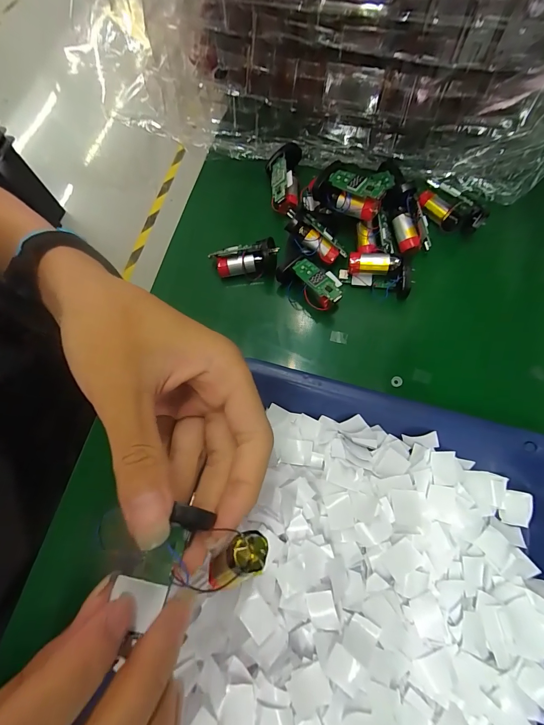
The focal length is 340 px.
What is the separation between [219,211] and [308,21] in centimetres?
18.5

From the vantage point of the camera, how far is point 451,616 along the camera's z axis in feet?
0.597

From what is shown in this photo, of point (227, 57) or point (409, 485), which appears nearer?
point (409, 485)

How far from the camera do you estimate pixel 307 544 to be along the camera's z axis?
0.196 meters

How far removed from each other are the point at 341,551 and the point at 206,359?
14.2 cm

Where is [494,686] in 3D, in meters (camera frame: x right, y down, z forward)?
(0.115, 0.168, 0.174)

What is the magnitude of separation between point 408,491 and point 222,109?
340 mm

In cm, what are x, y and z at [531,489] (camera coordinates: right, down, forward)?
(15.5, 7.6, 20.1)

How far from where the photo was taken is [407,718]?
16.6cm

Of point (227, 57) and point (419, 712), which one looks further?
point (227, 57)

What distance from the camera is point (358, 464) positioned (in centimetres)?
21.0

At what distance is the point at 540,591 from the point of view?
18.4cm

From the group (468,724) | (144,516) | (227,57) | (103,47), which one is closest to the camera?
(144,516)

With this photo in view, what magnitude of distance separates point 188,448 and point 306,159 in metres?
0.271

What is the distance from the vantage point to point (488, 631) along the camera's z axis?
178 millimetres

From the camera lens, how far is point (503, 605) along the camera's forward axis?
0.183 meters

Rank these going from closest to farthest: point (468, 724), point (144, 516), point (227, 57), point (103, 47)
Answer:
point (144, 516) < point (468, 724) < point (227, 57) < point (103, 47)

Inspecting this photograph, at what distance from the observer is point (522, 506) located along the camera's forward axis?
20.4 cm

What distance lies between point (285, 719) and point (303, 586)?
5.4 centimetres

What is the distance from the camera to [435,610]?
18.0 cm

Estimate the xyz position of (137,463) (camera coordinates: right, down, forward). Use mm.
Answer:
(-50, 38, 124)

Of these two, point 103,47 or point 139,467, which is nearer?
point 139,467

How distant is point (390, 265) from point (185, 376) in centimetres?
17.3
